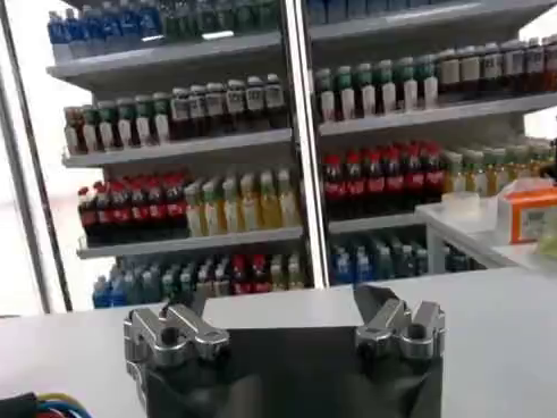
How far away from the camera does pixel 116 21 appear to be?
140.2 cm

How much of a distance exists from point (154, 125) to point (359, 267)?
3.099 feet

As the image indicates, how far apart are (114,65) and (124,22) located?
16.4 cm

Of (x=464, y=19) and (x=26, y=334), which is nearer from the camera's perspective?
(x=26, y=334)

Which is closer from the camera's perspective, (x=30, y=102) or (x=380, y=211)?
(x=380, y=211)

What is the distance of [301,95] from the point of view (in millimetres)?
1208

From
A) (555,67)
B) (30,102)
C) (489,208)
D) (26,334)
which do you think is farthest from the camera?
(30,102)

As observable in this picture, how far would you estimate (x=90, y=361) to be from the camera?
1.640 ft

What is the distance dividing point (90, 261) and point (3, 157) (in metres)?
0.763

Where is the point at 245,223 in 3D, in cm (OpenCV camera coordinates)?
(-12.5, 5.4, 142.4)

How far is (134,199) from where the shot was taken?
4.765 feet

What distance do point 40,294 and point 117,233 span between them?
1.089m

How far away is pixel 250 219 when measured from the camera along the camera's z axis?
55.91 inches

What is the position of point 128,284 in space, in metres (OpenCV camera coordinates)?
(-0.592, 0.298, 1.464)

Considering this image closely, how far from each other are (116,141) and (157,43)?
40.7cm

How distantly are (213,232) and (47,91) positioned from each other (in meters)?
1.342

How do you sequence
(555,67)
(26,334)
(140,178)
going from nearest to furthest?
1. (26,334)
2. (555,67)
3. (140,178)

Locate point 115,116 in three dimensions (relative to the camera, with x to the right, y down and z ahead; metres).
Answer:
(-0.636, -0.358, 1.451)

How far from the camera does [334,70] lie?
1.369 metres

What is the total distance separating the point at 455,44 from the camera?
5.132 feet

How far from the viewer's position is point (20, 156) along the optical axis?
206.3cm

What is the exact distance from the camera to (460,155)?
135.8 cm
